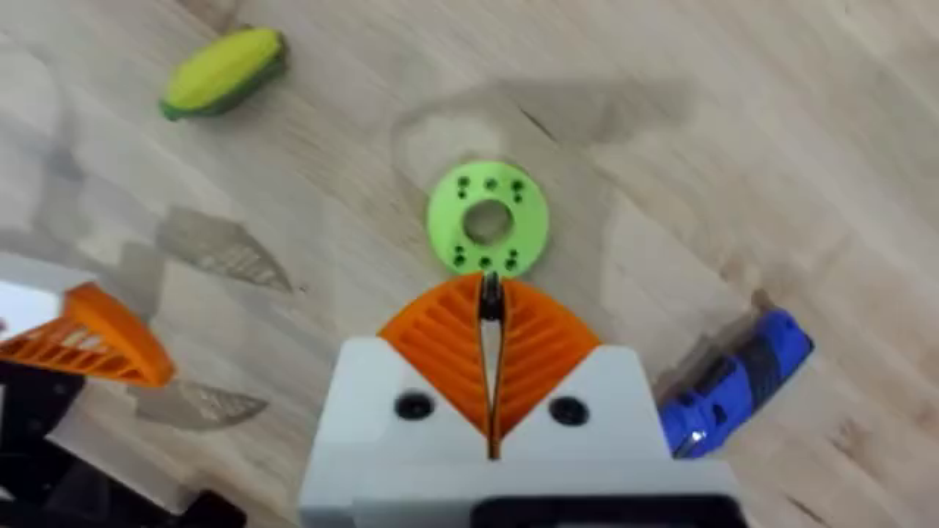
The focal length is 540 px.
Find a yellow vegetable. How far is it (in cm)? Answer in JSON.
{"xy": [222, 74], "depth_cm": 33.7}
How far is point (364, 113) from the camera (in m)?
0.379
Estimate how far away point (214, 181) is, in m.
0.392
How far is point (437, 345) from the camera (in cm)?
13.7
